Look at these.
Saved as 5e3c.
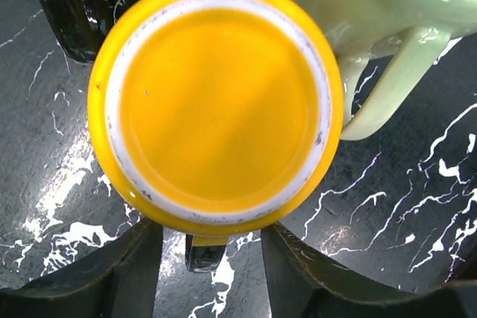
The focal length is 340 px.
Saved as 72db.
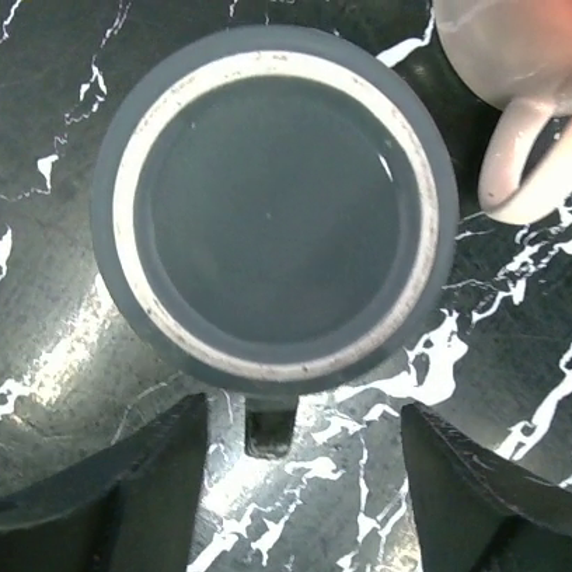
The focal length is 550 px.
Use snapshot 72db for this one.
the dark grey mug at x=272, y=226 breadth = 0.079 m
